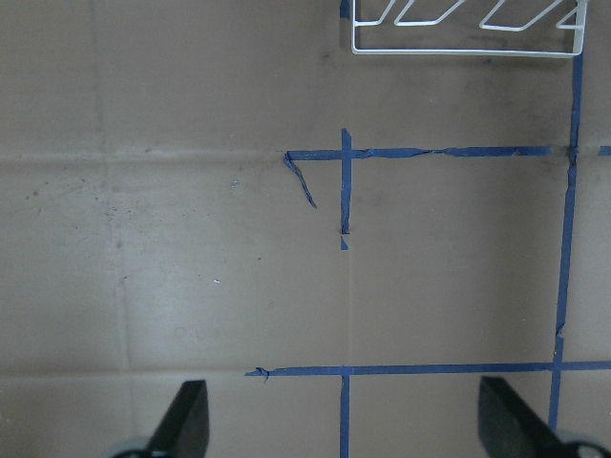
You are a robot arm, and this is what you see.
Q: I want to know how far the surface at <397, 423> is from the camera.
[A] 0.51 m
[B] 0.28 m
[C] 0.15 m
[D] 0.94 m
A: A
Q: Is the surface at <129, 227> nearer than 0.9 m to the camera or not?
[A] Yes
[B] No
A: A
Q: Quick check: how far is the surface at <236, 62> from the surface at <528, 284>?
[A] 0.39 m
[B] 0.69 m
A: A
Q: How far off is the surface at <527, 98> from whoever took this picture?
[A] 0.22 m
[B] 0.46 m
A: B
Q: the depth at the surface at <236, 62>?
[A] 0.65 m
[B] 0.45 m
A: B
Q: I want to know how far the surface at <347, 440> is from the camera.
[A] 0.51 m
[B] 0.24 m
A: A
